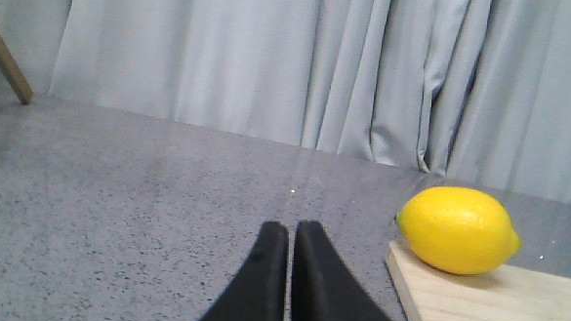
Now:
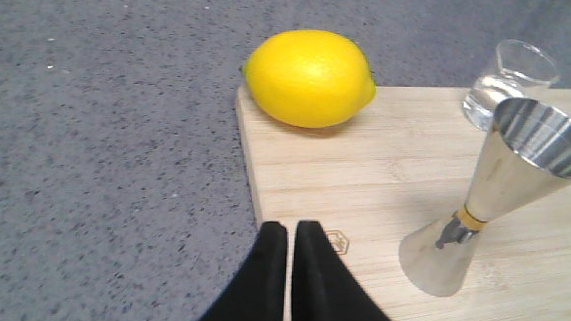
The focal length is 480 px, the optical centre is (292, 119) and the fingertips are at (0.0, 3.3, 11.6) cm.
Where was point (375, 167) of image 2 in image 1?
[527, 318]
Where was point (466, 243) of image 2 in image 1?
out of view
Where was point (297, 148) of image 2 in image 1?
[449, 288]
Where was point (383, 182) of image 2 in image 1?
out of view
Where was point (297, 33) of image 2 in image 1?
[445, 188]
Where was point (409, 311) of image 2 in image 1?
out of view
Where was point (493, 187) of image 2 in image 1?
out of view
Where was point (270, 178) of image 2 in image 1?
[426, 300]
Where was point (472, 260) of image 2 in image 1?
out of view
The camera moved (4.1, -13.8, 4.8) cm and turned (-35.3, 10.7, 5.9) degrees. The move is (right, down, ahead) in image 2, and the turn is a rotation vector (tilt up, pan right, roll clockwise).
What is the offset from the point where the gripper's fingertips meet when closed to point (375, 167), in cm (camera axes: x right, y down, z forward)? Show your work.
In image 1: (527, 318)
Lens distortion: small
With the camera's turn undone = (527, 318) rotated by (35.3, -10.7, -5.9) degrees = (418, -11)
Disparity in y = -11 - 167 = -178 px
Pixels from centre = -11 - 119 = -130 px
Depth = (focal length * move down - pixels from centre * move ahead) / disparity = (480 * (-13.8) - (-130) * 4.8) / (-178) = (-6624 - (-624)) / (-178) = -6000 / (-178) = 33.7 cm
Right of the camera = (x - centre x) * depth / focal length = (375 - 292) * 33.7 / 480 = 5.8 cm
Down from the camera = (y - centre y) * depth / focal length = (167 - 119) * 33.7 / 480 = 3.4 cm
Offset = (right, down, depth) - fingertips = (5.8, 3.4, 33.7) - (0.0, 3.3, 11.6) = (5.8, 0.1, 22.1) cm
Would the fingertips close on that exact spot? no
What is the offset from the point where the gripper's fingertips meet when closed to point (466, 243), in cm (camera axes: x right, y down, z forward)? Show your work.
In image 1: out of view, so can't triangulate
Estimated depth ≈ 26.0 cm
Right of the camera = (x - centre x) * depth / focal length = (466 - 292) * 26.0 / 480 = 9.4 cm
Down from the camera = (y - centre y) * depth / focal length = (243 - 119) * 26.0 / 480 = 6.7 cm
Offset = (right, down, depth) - fingertips = (9.4, 6.7, 26.0) - (0.0, 3.3, 11.6) = (9.4, 3.4, 14.4) cm
Would the fingertips close on that exact spot? no
